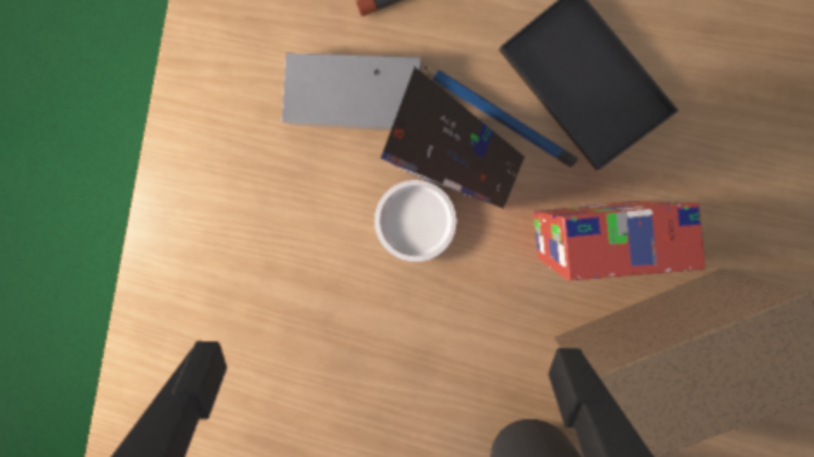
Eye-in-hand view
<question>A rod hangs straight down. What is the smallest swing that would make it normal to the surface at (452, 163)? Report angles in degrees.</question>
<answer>64</answer>
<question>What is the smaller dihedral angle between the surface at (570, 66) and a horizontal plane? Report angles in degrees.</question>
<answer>0</answer>
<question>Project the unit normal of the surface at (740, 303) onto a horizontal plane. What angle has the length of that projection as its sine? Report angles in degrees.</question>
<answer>90</answer>
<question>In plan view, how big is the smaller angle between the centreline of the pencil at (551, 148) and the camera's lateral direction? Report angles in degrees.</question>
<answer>34</answer>
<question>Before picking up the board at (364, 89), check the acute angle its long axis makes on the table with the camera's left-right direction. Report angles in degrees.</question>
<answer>4</answer>
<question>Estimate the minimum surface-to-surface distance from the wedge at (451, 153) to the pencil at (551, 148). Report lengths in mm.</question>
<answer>11</answer>
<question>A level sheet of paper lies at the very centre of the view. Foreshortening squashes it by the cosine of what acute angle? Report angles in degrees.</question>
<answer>7</answer>
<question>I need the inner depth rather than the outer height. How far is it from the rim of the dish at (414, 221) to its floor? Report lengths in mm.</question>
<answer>9</answer>
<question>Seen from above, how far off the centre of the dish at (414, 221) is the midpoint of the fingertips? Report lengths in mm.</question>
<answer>30</answer>
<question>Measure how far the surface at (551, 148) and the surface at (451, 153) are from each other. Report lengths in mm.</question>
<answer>122</answer>
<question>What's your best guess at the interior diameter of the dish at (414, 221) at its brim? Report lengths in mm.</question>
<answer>56</answer>
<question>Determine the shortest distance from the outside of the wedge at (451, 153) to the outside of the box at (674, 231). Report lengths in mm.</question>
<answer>21</answer>
